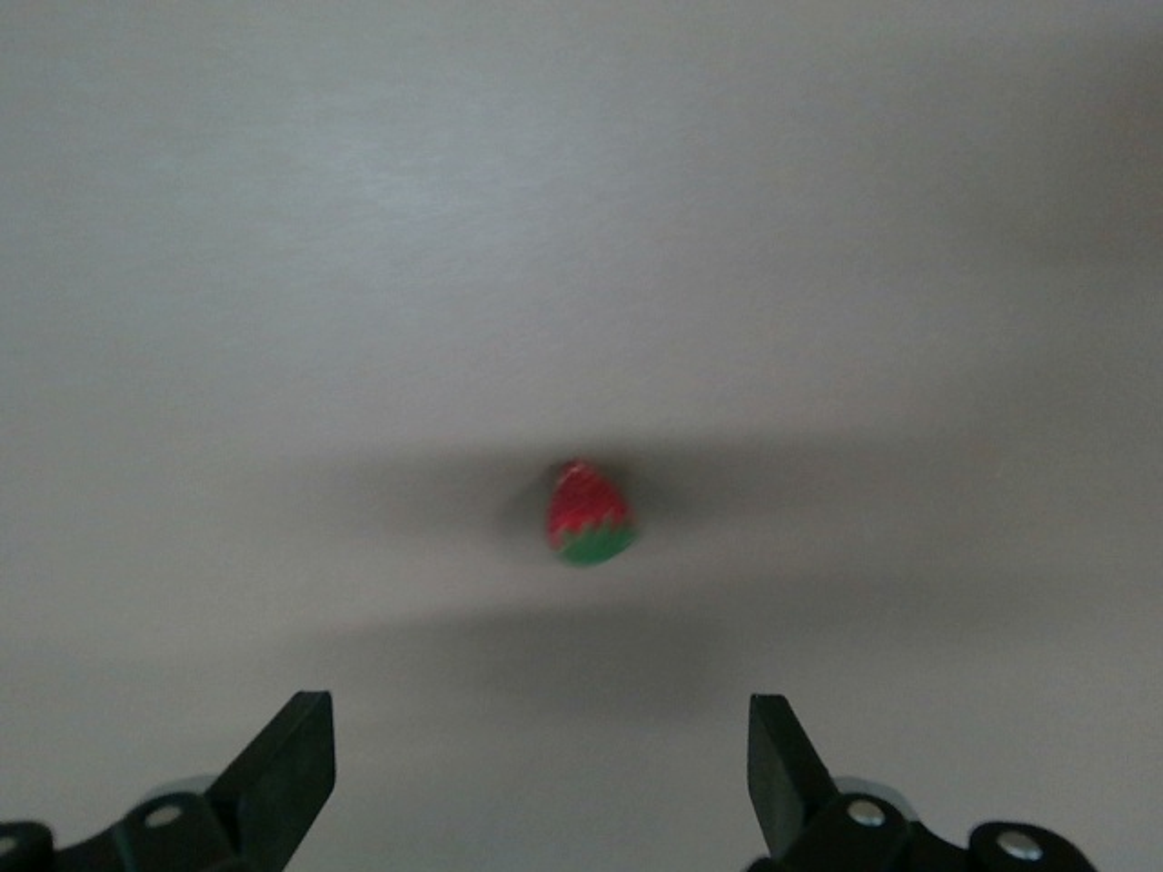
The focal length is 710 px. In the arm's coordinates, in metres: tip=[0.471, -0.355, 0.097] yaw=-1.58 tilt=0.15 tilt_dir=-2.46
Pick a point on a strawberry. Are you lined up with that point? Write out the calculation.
Strawberry: pixel (591, 522)
Going straight down, the gripper lands at: (533, 561)
Offset right in the image ≈ 0.019 m
Offset up in the image ≈ 0.021 m
Image right, in the arm's axes = (cos(yaw), sin(yaw)) = (cos(-1.58), sin(-1.58)) = (-0.009, -1.000)
Image up, in the arm's axes = (-sin(yaw), cos(yaw)) = (1.000, -0.009)
Move = offset right * image right + offset up * image up = 0.019 * (-0.009, -1.000) + 0.021 * (1.000, -0.009) = (0.021, -0.019) m
New position = tip + move = (0.471, -0.355) + (0.021, -0.019) = (0.492, -0.374) m
Length of the move = sqrt(0.021^2 + (-0.019)^2) = 0.028 m
Lined up (within 0.02 m)? 0.028 >= 0.02, so no
